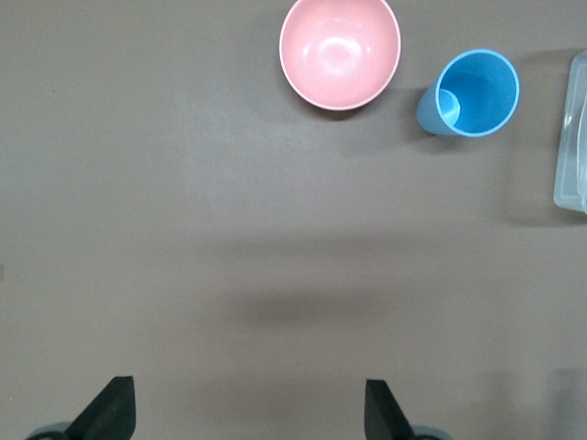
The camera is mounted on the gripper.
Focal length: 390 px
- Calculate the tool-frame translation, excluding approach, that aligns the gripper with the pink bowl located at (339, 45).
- right by 3.4 inches, up by 10.4 inches
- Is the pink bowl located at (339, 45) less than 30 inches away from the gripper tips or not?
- yes
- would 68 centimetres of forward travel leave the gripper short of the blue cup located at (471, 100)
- no
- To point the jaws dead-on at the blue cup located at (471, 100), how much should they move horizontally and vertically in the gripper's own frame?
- right by 9.5 inches, up by 7.7 inches
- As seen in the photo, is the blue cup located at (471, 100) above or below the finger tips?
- above
